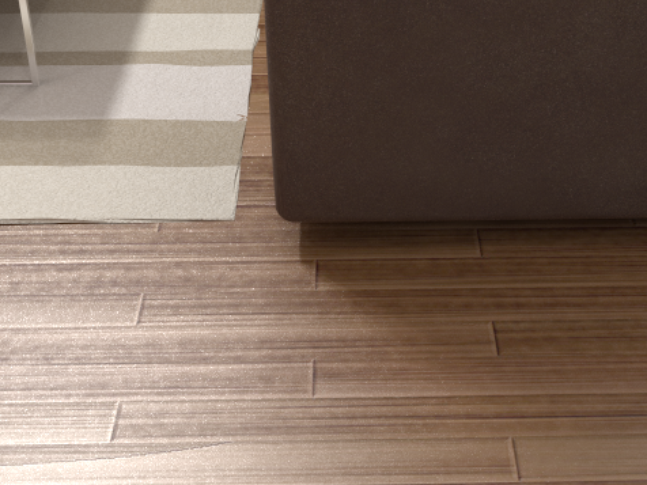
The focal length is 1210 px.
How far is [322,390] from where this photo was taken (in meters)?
1.84

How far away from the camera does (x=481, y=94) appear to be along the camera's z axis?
1924mm

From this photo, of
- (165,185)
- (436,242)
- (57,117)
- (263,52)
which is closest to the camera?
(436,242)

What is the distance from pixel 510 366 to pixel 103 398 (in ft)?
2.02

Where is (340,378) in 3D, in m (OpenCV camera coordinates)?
(0.03, 0.20, 1.86)

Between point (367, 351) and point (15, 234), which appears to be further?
point (15, 234)

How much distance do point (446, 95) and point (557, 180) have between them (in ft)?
0.84

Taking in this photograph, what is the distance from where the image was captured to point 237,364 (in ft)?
6.20

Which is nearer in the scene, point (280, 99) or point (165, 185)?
point (280, 99)

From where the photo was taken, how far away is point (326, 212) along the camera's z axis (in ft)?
6.78

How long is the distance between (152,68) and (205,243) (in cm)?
68

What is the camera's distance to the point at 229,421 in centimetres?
179

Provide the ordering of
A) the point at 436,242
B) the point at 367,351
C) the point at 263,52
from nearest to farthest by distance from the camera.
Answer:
the point at 367,351 < the point at 436,242 < the point at 263,52

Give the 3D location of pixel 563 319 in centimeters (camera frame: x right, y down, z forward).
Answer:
(39, 12, 195)

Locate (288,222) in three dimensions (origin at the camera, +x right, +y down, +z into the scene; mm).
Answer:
(-63, -38, 2198)

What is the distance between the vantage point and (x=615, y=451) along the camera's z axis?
5.64 feet

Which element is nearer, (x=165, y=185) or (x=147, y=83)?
(x=165, y=185)

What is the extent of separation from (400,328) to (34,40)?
132 centimetres

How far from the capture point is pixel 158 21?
2883 millimetres

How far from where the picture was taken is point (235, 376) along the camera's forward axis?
1867 mm

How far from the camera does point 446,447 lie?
174cm

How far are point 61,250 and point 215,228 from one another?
0.89 feet

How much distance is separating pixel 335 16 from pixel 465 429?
0.65m
